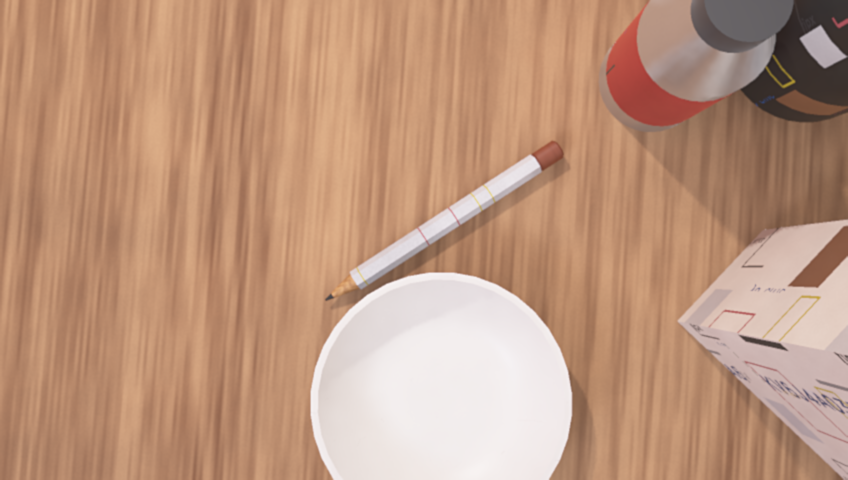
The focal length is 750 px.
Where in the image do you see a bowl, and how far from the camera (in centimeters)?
(441, 386), 35.2 centimeters

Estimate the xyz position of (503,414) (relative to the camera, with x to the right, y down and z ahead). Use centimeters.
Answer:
(3.7, 8.2, 35.1)

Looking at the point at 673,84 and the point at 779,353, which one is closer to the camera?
the point at 779,353

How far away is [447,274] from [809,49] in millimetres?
170

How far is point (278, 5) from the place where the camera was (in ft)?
1.192

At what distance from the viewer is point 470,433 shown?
351mm

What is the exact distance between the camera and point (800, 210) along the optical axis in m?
0.359

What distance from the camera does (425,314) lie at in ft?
1.146

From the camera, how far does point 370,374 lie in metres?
0.351

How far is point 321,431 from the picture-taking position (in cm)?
33.0

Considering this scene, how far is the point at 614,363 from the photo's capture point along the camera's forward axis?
1.168ft

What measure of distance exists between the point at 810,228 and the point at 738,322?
0.054 m

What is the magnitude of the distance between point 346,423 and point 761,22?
23.4 cm

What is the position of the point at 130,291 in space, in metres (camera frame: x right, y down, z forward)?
(-0.140, 0.025, 0.358)

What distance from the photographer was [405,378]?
352 millimetres

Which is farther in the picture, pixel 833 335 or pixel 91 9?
pixel 91 9

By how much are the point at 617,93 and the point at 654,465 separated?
0.174 meters

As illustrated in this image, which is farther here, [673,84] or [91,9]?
[91,9]
